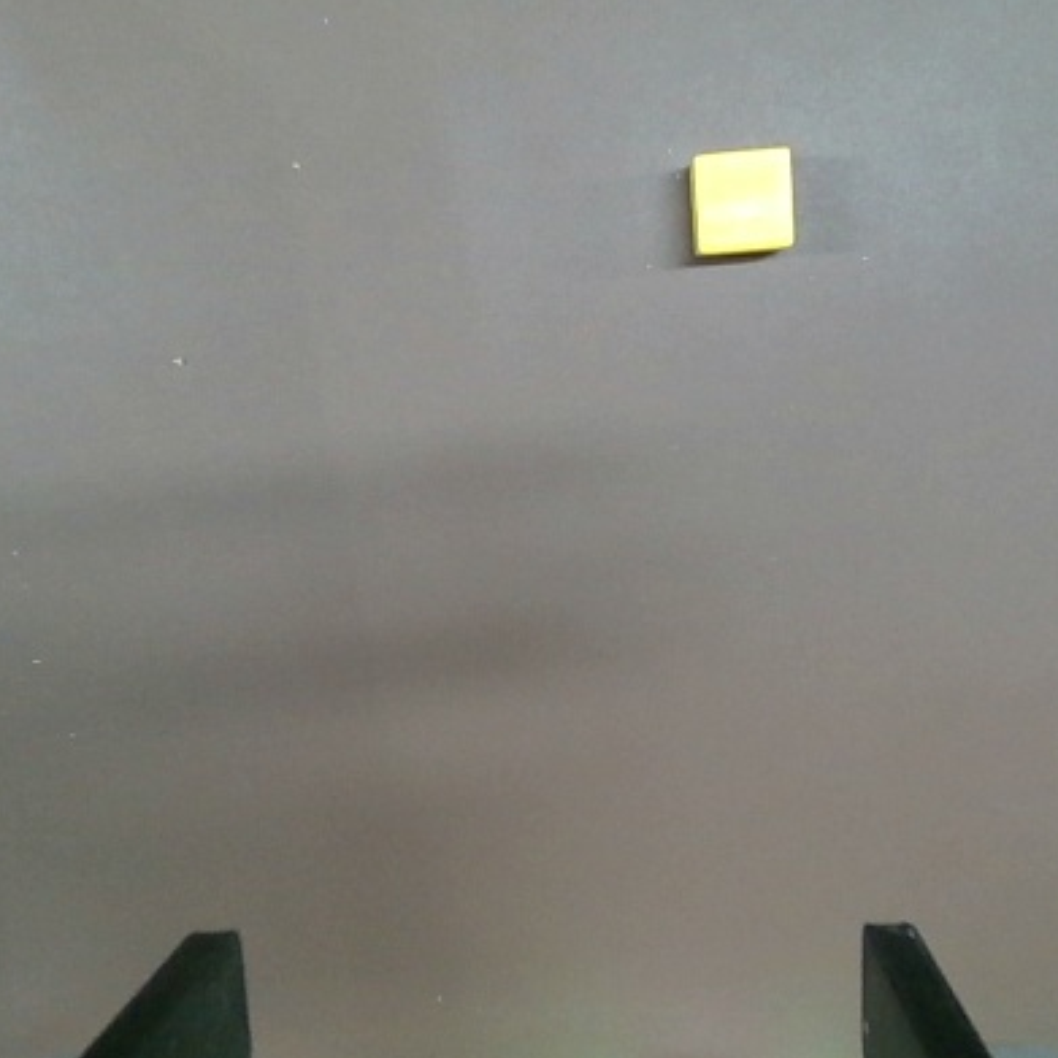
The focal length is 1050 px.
> Looking at the picture, what's the actual width of the yellow block near (740, 190)?
(A) 52 mm
(B) 113 mm
A
